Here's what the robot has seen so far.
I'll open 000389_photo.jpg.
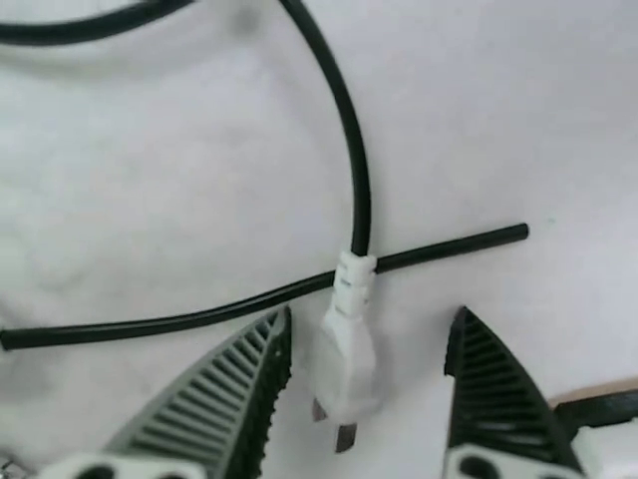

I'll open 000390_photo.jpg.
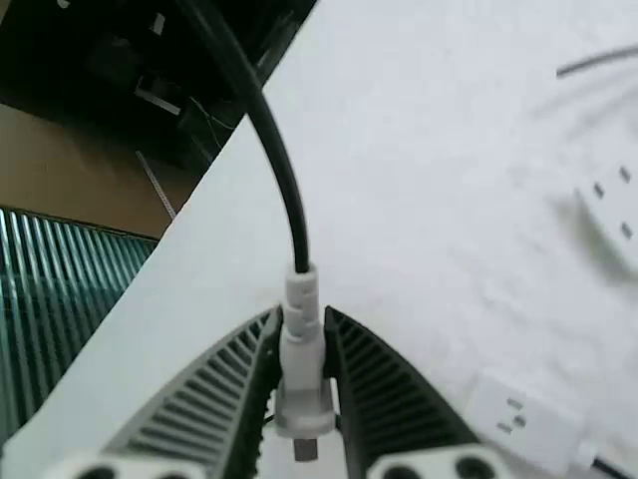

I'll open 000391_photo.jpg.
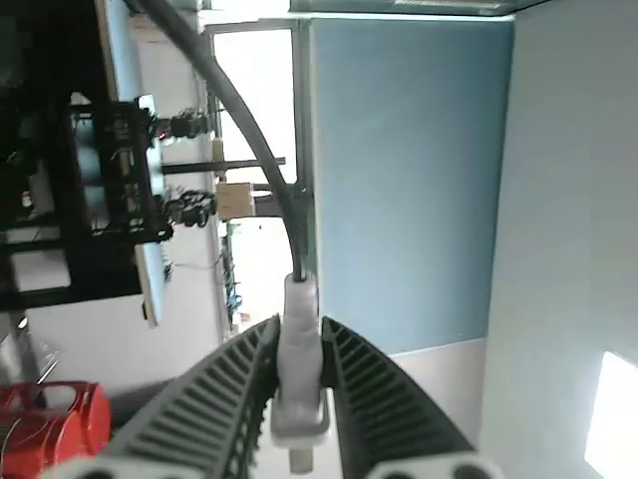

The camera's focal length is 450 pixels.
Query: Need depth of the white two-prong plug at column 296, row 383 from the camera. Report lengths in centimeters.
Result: 11.3 cm
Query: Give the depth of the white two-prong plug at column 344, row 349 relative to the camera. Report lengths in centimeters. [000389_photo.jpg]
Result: 11.9 cm
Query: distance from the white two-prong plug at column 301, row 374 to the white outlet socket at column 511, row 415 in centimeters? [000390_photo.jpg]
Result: 16.7 cm
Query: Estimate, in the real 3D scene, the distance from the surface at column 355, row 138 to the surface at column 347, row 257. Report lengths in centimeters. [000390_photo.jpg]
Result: 9.0 cm
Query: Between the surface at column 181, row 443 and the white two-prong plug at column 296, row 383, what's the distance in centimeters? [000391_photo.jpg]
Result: 3.7 cm
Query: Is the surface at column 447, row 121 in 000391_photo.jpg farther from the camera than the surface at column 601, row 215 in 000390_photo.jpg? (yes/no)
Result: yes
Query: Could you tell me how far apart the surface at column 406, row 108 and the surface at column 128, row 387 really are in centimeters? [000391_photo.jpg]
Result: 163.1 cm
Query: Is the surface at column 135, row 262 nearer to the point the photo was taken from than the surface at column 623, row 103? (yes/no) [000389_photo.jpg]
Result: no
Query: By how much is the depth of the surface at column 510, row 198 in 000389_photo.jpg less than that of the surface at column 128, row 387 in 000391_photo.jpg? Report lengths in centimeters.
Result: 186.1 cm
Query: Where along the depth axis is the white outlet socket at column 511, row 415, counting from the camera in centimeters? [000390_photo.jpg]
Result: 23.4 cm
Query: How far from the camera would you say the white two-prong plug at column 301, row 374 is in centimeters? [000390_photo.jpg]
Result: 11.7 cm
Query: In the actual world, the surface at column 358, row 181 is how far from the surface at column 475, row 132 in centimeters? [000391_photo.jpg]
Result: 40.7 cm
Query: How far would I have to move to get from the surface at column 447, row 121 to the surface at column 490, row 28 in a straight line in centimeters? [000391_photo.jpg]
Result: 29.1 cm
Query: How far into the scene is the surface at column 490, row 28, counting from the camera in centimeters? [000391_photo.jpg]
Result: 135.0 cm
